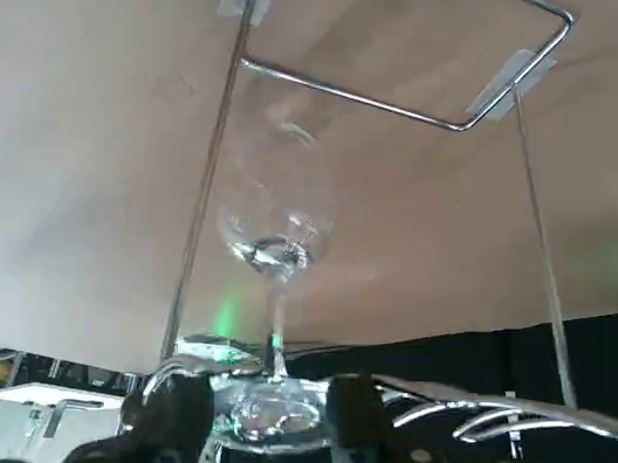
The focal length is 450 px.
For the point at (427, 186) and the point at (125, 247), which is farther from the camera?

the point at (125, 247)

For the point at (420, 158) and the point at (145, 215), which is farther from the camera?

the point at (145, 215)

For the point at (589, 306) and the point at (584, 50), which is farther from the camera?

the point at (589, 306)

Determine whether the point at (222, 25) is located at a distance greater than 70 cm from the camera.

no

